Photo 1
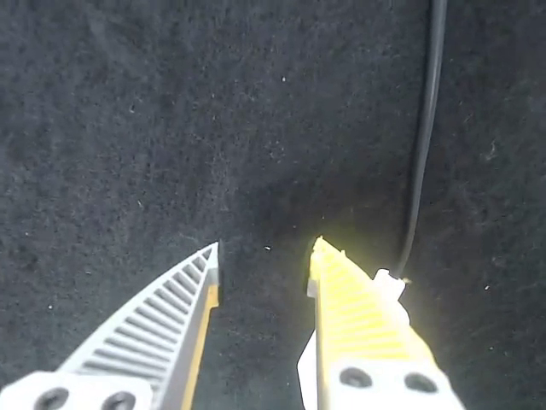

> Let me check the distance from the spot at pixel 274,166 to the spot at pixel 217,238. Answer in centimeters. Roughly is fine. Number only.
3
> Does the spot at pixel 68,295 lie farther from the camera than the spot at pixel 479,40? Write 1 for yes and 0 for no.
1
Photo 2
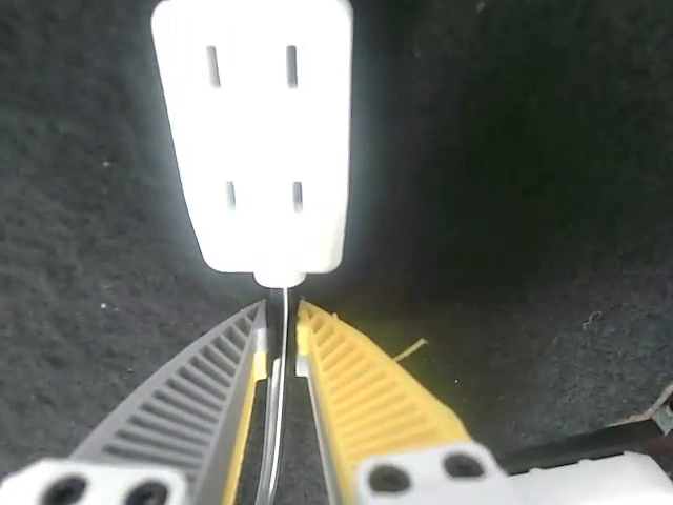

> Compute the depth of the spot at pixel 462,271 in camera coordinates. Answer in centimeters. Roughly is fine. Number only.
12
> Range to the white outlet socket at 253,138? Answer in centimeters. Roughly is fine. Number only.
8
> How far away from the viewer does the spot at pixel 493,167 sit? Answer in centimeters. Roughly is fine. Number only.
11
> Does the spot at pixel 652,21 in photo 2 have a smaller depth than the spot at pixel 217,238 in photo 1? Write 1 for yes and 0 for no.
1
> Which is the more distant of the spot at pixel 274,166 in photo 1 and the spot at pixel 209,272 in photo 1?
spot at pixel 274,166 in photo 1
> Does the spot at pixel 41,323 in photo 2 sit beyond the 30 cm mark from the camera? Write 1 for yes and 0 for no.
0
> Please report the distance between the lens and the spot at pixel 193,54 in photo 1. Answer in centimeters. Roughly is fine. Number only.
12
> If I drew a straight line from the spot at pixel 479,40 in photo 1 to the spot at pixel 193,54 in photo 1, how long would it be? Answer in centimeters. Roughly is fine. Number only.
9
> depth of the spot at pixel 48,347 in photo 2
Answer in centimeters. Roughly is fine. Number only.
13
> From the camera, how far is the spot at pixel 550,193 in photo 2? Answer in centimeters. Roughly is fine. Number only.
11
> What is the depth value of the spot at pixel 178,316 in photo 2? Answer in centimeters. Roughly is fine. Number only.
12
